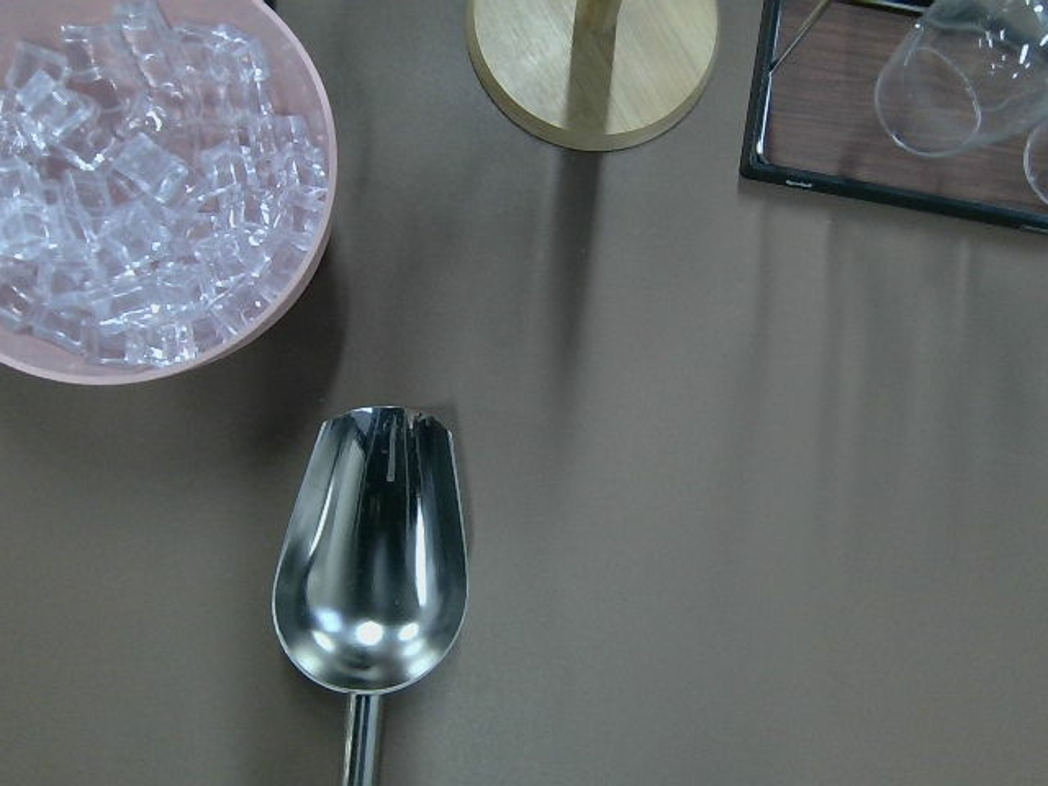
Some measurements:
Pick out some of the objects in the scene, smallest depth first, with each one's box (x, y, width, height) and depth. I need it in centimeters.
1. clear ice cube: [142, 321, 56, 46]; 35.2 cm
2. clear ice cube: [0, 198, 52, 62]; 35.2 cm
3. clear ice cube: [84, 324, 62, 43]; 35.3 cm
4. clear ice cube: [0, 257, 39, 75]; 35.5 cm
5. clear ice cube: [0, 157, 43, 56]; 35.5 cm
6. clear ice cube: [31, 301, 62, 53]; 35.8 cm
7. clear ice cube: [0, 115, 33, 44]; 35.9 cm
8. clear ice cube: [211, 280, 58, 54]; 36.2 cm
9. clear ice cube: [5, 41, 64, 49]; 36.3 cm
10. clear ice cube: [16, 70, 84, 77]; 36.3 cm
11. pink bowl: [0, 0, 337, 385]; 36.5 cm
12. clear ice cube: [100, 201, 70, 69]; 37.1 cm
13. clear ice cube: [113, 133, 77, 70]; 38.1 cm
14. clear ice cube: [200, 144, 57, 46]; 38.9 cm
15. metal ice scoop: [272, 408, 195, 378]; 39.1 cm
16. round wooden stand: [467, 0, 252, 151]; 43.8 cm
17. brown tray: [740, 0, 308, 233]; 44.9 cm

